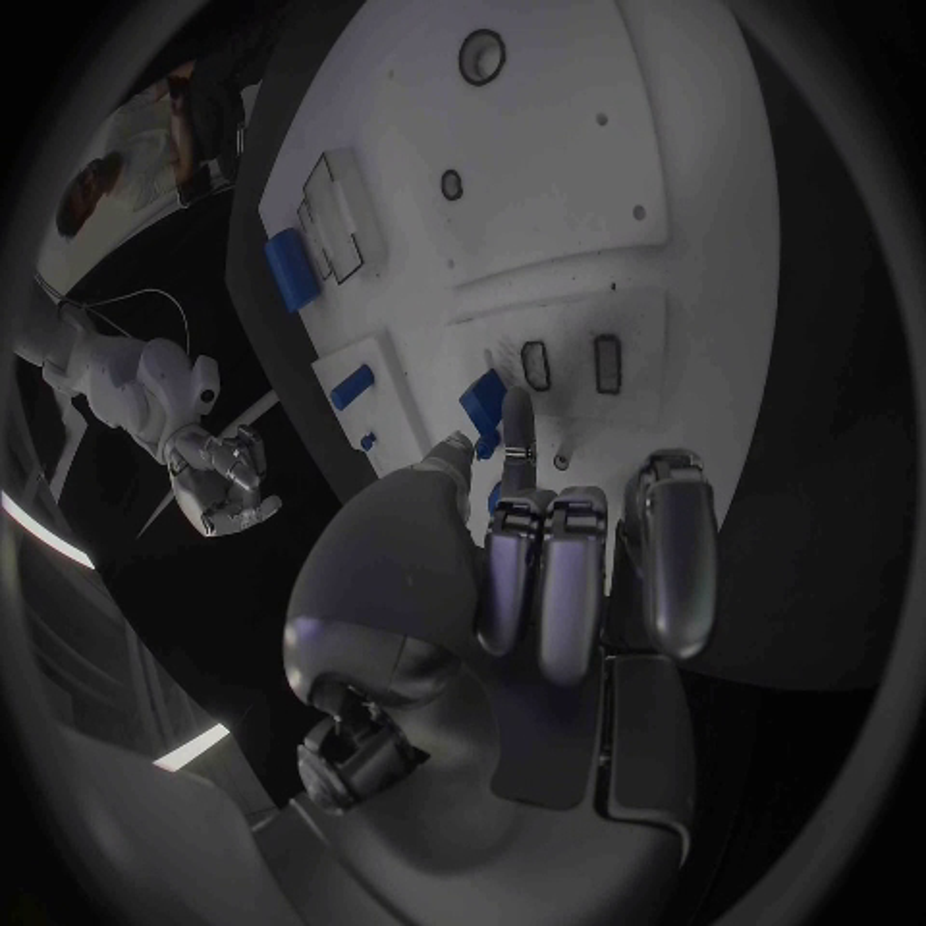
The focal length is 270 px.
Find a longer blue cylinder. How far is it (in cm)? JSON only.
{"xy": [361, 377], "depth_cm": 21.0}
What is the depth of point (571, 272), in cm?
10.4
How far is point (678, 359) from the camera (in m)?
0.10
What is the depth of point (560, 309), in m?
0.11
